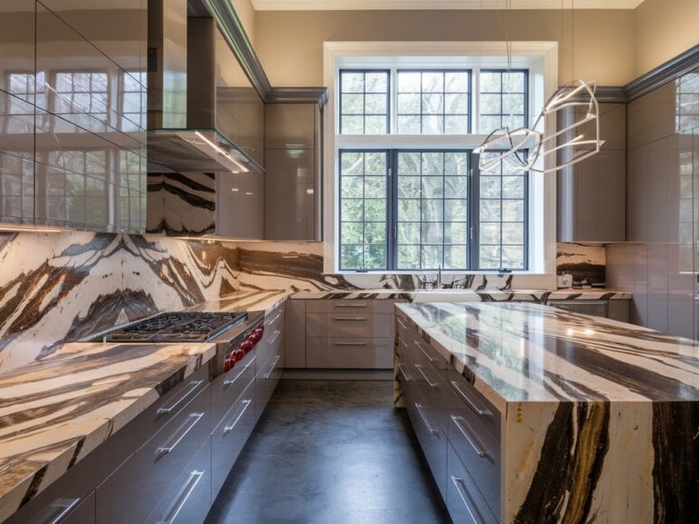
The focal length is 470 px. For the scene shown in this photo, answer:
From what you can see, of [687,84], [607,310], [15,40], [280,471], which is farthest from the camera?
[607,310]

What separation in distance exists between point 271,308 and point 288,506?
1.51 m

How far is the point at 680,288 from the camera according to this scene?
154 inches

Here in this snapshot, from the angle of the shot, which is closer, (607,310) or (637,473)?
(637,473)

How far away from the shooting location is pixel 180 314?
2.77 m

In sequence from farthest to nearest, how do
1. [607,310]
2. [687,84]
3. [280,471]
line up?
[607,310]
[687,84]
[280,471]

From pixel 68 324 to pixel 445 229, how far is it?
13.2ft

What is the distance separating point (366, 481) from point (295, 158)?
3.07 m

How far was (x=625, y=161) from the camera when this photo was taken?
183 inches

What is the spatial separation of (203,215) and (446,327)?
1.62 m

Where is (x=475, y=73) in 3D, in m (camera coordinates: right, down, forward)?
(1.35, -2.03, 5.11)

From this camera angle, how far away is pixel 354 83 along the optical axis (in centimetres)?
515

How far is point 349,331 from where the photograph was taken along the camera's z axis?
447 centimetres

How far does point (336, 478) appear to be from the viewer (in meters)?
2.51

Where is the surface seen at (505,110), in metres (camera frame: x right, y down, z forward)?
(1.70, -1.65, 5.19)

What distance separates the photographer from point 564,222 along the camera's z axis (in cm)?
481

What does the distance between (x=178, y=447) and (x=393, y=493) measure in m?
1.25

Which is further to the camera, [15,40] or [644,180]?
[644,180]

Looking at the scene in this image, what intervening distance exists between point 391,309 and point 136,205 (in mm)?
2953

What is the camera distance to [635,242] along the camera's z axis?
4499 millimetres

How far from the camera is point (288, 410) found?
11.7 feet

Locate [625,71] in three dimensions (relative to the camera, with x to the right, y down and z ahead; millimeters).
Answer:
(2873, -1987, 5003)

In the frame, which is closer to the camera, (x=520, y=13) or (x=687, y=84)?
(x=687, y=84)
